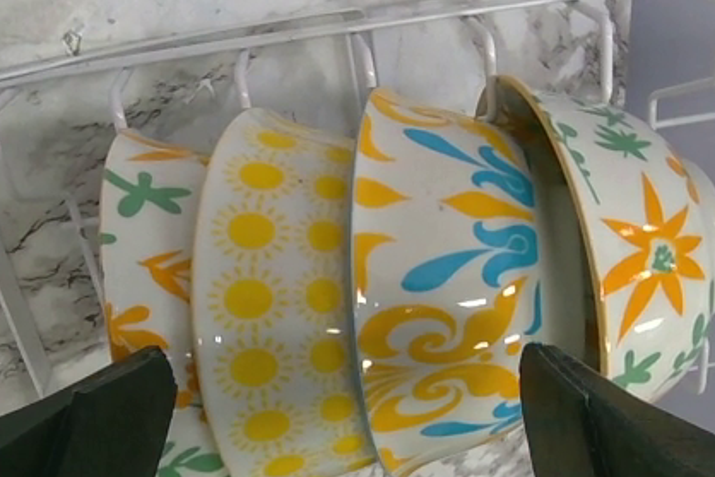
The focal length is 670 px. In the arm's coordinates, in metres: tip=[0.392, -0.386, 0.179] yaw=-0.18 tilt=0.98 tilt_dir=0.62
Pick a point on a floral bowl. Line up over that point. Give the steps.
Floral bowl: at (445, 240)
Spot straight below the gripper: (317, 349)
Gap right in the image: about 0.025 m
Gap up in the image: about 0.024 m
Image right, in the arm's axes = (cos(yaw), sin(yaw)) = (cos(-0.18), sin(-0.18)) = (0.984, -0.179)
Image up, in the arm's axes = (-sin(yaw), cos(yaw)) = (0.179, 0.984)
Move = gap right * image right + gap up * image up = 0.025 * (0.984, -0.179) + 0.024 * (0.179, 0.984) = (0.029, 0.019) m
Goal = tip + move = (0.392, -0.386) + (0.029, 0.019) = (0.421, -0.367) m
Distance to move = sqrt(0.029^2 + 0.019^2) = 0.035 m
Already lined up (within 0.02 m)? 0.035 >= 0.02, so no
